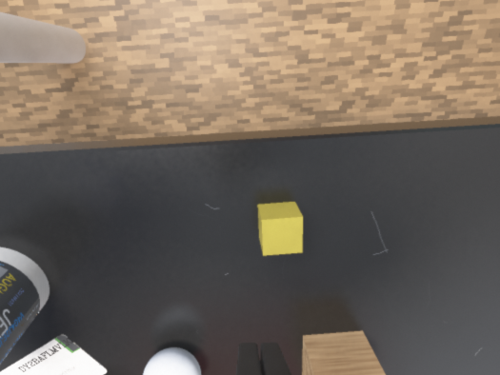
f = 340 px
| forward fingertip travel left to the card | 154 millimetres |
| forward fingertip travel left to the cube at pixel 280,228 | 90 millimetres |
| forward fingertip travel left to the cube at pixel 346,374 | 108 millimetres |
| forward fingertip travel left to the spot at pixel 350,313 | 142 millimetres |
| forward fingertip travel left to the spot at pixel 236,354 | 153 millimetres |
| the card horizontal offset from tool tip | left 169 millimetres |
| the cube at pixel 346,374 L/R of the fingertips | right |
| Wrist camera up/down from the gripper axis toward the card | down |
